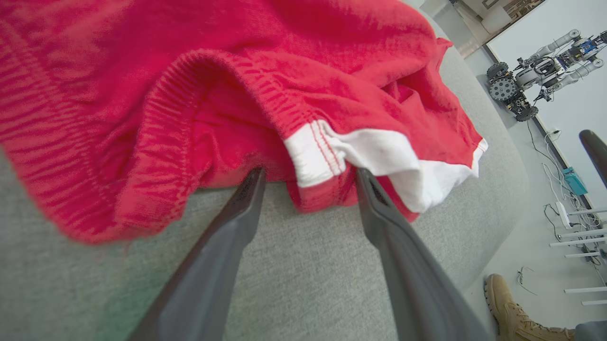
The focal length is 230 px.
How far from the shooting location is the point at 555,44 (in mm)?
1981

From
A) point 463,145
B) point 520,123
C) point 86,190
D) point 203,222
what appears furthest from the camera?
point 520,123

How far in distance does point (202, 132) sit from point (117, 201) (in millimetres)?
37

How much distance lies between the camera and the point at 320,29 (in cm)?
12.2

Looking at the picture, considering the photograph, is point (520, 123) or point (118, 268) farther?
point (520, 123)

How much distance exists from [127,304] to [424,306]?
90 millimetres

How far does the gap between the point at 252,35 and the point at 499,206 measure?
35.2cm

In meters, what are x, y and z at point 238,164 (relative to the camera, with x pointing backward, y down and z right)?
(-0.095, 0.001, -0.027)

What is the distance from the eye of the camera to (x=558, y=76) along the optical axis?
1974mm

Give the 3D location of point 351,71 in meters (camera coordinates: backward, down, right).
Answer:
(-0.133, -0.053, 0.028)

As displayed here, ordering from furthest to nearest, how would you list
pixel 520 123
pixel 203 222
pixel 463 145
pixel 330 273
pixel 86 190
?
pixel 520 123 > pixel 463 145 > pixel 330 273 > pixel 203 222 > pixel 86 190

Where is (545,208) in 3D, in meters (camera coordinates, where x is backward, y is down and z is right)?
(-1.551, 0.321, 1.709)

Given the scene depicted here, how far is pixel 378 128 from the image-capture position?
99mm

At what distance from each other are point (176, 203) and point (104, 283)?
3.3 centimetres

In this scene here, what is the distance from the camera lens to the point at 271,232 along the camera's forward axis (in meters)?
0.107

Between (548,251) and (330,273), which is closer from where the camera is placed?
(330,273)

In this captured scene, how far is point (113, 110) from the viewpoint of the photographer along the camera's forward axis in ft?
0.266

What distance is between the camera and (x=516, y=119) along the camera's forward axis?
2.207 meters

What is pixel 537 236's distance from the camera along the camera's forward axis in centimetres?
126.5

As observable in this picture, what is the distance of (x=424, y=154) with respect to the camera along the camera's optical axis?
0.509 feet

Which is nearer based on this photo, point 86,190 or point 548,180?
point 86,190

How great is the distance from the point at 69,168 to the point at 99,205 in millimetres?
15

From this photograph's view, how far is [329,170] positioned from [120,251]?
7.8cm
